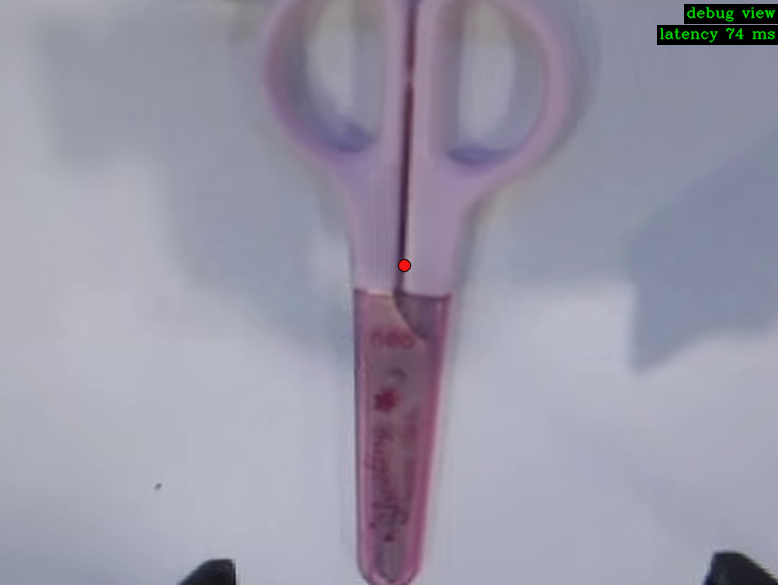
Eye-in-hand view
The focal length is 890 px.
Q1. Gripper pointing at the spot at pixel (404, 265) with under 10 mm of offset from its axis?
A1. no

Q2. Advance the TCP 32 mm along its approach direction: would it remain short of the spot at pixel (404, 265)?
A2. yes

